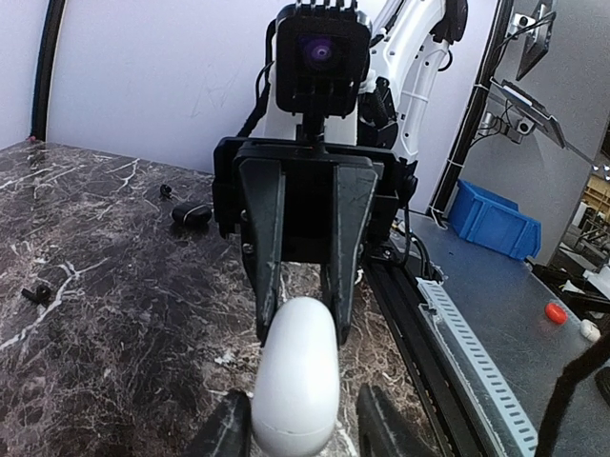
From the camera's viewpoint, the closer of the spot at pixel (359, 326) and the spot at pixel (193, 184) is the spot at pixel (359, 326).
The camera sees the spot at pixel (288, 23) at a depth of 10.1cm.
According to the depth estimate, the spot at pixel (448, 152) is 73.0cm from the camera.
